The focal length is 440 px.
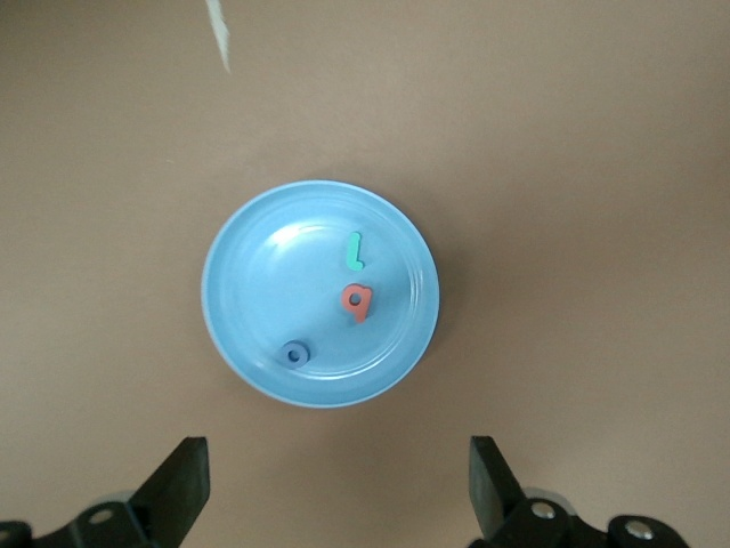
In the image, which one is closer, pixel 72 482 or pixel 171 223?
pixel 171 223

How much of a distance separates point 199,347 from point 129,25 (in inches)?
10.50

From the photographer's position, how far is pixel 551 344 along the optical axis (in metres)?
0.406

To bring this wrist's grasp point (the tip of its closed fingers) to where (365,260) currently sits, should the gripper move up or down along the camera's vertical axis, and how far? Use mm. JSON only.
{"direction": "up", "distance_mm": 78}

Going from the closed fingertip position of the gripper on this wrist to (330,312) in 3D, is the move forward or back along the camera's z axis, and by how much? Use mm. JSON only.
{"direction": "forward", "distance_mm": 224}

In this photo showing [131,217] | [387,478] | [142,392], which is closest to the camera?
[131,217]

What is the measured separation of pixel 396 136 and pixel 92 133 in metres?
0.246

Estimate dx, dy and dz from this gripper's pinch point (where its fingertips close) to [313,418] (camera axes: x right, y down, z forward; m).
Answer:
(-0.042, 0.070, 0.253)

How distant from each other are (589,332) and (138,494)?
391 millimetres

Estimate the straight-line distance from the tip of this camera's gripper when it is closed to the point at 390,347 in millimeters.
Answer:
231

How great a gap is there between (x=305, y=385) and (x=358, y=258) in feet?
0.406

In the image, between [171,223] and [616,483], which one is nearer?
[171,223]

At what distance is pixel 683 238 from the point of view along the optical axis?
1.268ft

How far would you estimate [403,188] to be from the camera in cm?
37.2

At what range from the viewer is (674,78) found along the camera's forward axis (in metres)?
0.357

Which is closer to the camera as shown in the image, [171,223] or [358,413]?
[171,223]

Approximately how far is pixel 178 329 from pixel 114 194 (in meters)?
0.126

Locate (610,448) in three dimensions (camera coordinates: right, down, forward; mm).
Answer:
(238, 166, 431)

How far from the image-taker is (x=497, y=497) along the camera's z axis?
115mm

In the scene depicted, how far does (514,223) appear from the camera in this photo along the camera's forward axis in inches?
14.97

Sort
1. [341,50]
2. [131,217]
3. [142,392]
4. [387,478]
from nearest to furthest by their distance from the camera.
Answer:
[341,50] < [131,217] < [142,392] < [387,478]

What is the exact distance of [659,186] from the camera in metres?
0.376

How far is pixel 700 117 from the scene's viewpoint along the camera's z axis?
364 mm

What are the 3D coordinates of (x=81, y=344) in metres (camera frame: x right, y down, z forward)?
(-0.259, 0.059, 0.396)

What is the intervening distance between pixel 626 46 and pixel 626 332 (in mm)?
244

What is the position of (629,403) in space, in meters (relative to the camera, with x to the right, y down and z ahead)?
(0.250, 0.119, 0.421)

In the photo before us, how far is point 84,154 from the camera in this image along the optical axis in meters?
0.359
